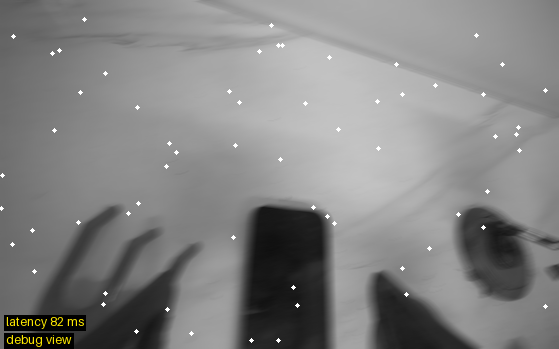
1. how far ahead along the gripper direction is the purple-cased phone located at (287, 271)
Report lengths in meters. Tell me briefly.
The approach-axis offset between the TCP and the purple-cased phone located at (287, 271) is 0.047 metres.
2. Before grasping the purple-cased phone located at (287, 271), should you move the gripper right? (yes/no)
yes
